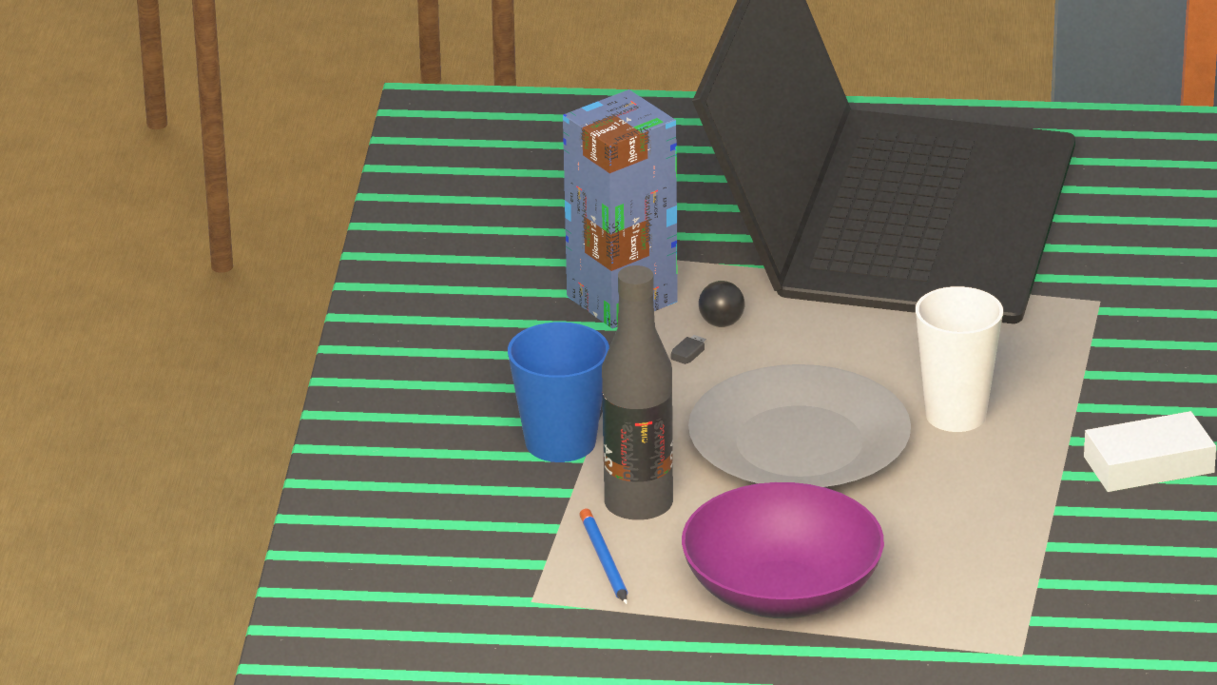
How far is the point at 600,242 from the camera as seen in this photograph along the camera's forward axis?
4.204 m

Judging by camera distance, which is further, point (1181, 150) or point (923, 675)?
point (1181, 150)

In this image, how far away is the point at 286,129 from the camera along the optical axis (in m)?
6.148

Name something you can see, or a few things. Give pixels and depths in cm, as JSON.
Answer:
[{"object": "plate", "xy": [800, 425], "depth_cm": 409.5}, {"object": "box", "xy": [1149, 451], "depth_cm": 400.8}]

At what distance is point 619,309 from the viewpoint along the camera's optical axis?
389.6cm

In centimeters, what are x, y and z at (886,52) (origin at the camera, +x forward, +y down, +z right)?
(630.1, -39.6, 38.0)

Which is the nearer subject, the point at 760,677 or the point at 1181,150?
the point at 760,677

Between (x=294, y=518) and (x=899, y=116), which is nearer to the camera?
(x=294, y=518)

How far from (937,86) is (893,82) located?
61 millimetres

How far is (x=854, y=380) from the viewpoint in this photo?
4.129 m

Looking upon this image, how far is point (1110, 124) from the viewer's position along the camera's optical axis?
4.541 metres

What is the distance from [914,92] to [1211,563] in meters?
2.352

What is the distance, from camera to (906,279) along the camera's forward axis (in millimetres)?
4282

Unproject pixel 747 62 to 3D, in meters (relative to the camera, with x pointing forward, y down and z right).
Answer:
(4.314, -0.262, 0.130)

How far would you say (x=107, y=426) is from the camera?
5557mm

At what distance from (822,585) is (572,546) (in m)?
0.222

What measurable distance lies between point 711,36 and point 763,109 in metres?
2.031

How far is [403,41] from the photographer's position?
634.7 cm
